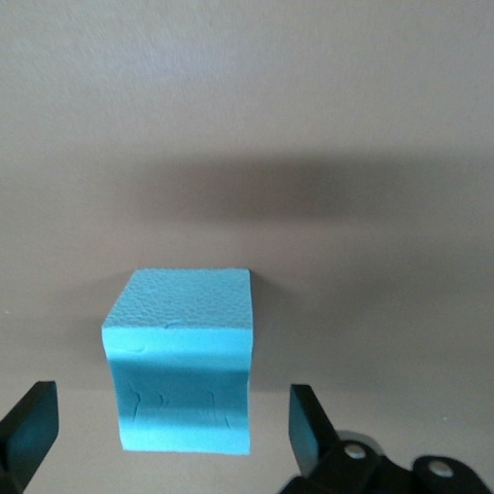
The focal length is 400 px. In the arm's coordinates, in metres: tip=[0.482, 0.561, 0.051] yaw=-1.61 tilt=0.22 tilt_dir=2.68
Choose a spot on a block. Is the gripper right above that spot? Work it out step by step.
Block: pixel (178, 326)
Going straight down, the gripper lands at: (178, 386)
Error right in the image ≈ 0.001 m
Error up in the image ≈ 0.028 m
Image right, in the arm's axes = (cos(yaw), sin(yaw)) = (cos(-1.61), sin(-1.61)) = (-0.039, -0.999)
Image up, in the arm's axes = (-sin(yaw), cos(yaw)) = (0.999, -0.039)
Move = error right × image right + error up × image up = 0.001 × (-0.039, -0.999) + 0.028 × (0.999, -0.039) = (0.028, -0.002) m
Target = tip + move = (0.482, 0.561) + (0.028, -0.002) = (0.510, 0.559) m
Distance to move = √(0.028² + (-0.002)²) = 0.028 m
Lined up (within 0.02 m)? 0.028 ≥ 0.02, so no
